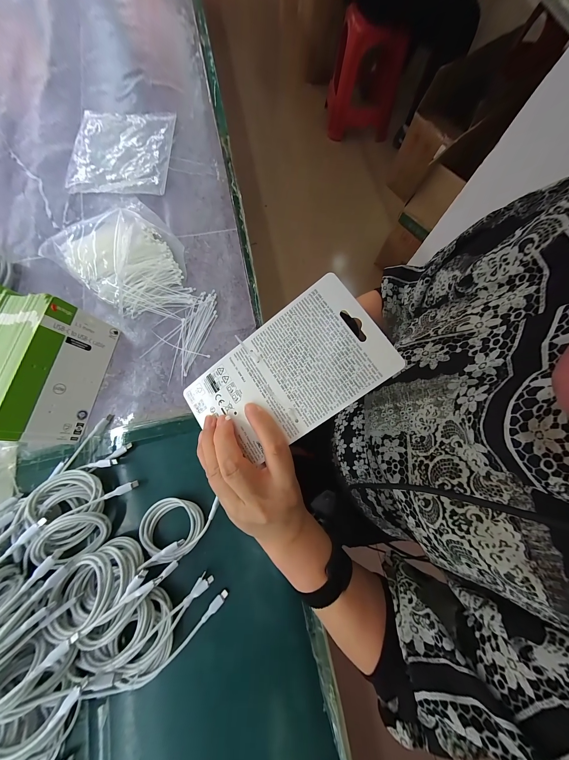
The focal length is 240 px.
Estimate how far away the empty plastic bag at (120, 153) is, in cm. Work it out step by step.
Opposite edges: (71, 154), (170, 154)
Real span ≈ 20.7 cm
Span in pixels = 170 − 71 = 99 px
Depth = focal length × real span ÷ span in pixels = 240 × 20.7 ÷ 99 = 50.2 cm
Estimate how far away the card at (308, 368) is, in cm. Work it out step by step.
Opposite edges: (200, 427), (358, 302)
Real span ≈ 17.6 cm
Span in pixels = √((358 − 200)² + (427 − 302)²) = 201 px
Depth = focal length × real span ÷ span in pixels = 240 × 17.6 ÷ 201 = 21.0 cm
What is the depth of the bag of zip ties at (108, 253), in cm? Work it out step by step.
Opposite edges: (77, 222), (192, 307)
Real span ≈ 24.9 cm
Span in pixels = √((192 − 77)² + (307 − 222)²) = 143 px
Depth = focal length × real span ÷ span in pixels = 240 × 24.9 ÷ 143 = 41.8 cm
